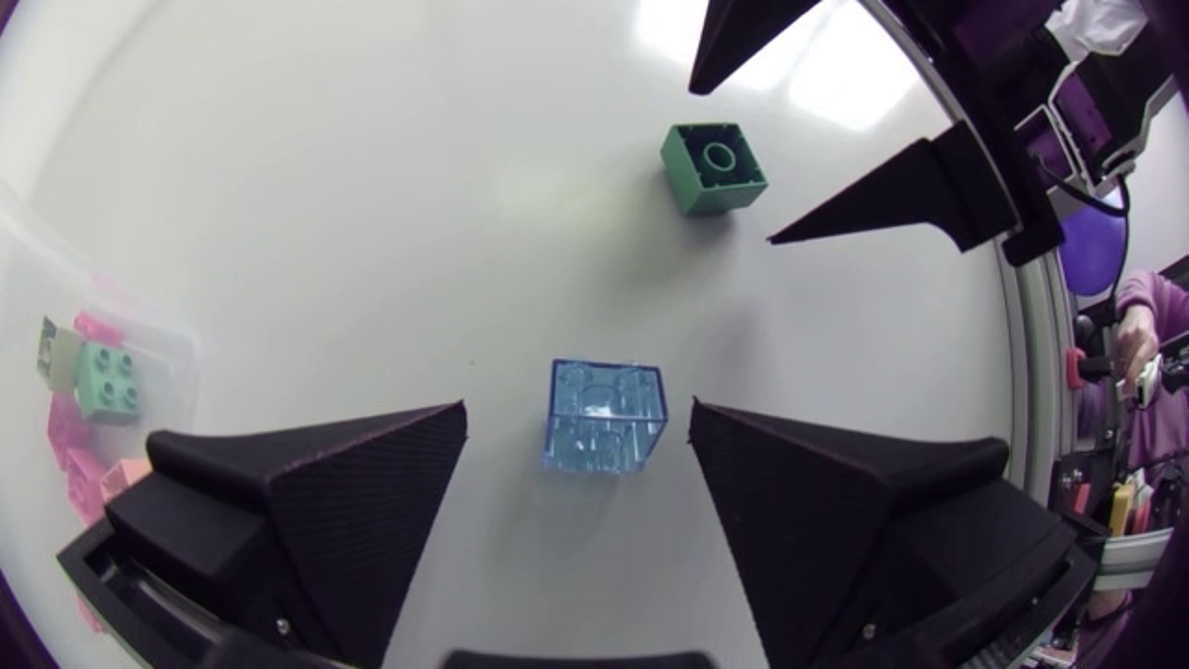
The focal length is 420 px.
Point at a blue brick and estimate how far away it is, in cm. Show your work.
Location: (608, 419)
Endpoints: (548, 413), (666, 423)
Size in pixels = √((666 − 548)² + (423 − 413)²) = 118 px
Physical size ≈ 3.2 cm
Depth = focal length × physical size ÷ size in pixels = 420 × 3.2 ÷ 118 = 11.4 cm
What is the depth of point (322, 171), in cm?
15.4
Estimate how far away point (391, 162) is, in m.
0.16
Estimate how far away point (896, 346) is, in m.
0.16
